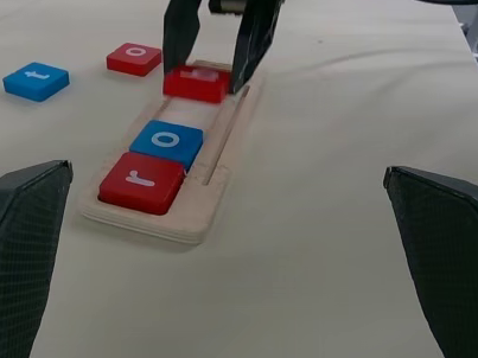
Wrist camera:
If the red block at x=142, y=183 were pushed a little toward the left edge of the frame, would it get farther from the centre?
yes

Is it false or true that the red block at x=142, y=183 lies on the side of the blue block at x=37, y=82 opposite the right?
false

